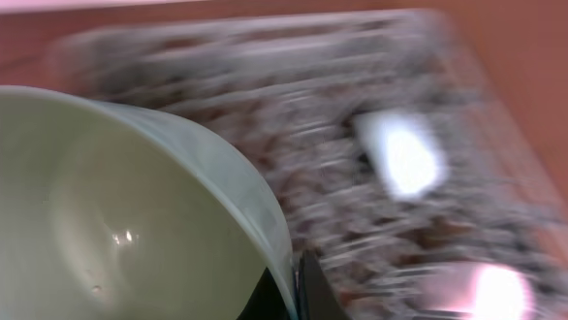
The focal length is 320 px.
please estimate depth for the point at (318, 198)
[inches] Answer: Approx. 15.2 in
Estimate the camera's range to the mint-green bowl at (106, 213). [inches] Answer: Approx. 5.2 in
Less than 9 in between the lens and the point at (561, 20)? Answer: No
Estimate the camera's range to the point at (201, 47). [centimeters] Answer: Approx. 41.4 cm
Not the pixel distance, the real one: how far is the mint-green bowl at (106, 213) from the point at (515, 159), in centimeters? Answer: Approx. 52.8 cm
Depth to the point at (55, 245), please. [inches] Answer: Approx. 4.9 in
